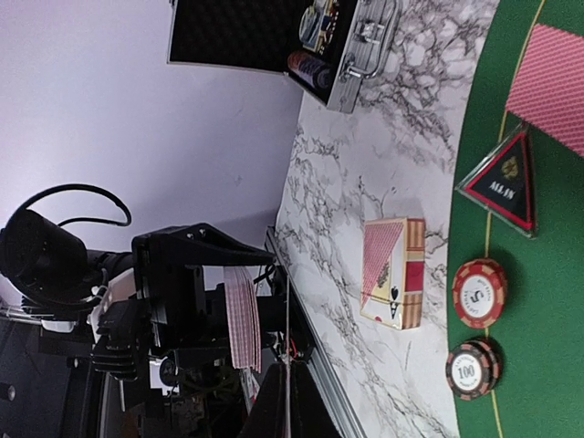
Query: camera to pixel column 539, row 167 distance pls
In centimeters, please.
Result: 13.9 centimeters.
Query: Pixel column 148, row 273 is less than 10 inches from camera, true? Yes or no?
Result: Yes.
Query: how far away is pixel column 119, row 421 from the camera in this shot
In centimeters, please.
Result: 373.3 centimeters.
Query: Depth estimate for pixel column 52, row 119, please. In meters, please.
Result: 0.446 meters.
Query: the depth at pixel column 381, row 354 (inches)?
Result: 10.9 inches.
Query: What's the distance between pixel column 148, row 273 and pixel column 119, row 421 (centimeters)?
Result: 533.6 centimeters.
